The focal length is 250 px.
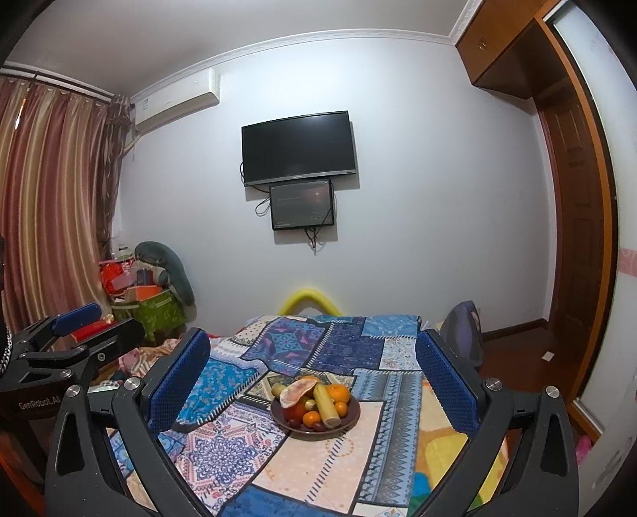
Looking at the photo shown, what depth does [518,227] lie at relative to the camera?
1.37 meters

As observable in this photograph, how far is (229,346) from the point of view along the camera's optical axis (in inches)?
29.96

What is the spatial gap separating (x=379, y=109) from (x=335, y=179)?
609mm

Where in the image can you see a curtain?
(47, 199)

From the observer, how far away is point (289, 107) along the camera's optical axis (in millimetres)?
1474

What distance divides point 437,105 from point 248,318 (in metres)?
2.10

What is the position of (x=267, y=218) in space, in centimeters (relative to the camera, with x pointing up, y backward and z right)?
(30.1, -162.0, -29.2)

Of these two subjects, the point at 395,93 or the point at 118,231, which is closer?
the point at 395,93

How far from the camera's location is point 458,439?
31.8cm

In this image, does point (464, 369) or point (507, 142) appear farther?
point (507, 142)

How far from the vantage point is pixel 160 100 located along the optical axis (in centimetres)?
142.4

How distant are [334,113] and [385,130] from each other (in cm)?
35.7

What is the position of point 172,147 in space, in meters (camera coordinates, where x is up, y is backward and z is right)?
(0.955, -1.629, -1.136)

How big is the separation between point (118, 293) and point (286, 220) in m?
1.34

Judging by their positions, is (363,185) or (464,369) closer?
(464,369)

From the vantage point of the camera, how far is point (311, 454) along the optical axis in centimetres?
35.1

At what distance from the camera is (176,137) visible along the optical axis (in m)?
1.61

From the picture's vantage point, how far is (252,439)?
0.39 metres
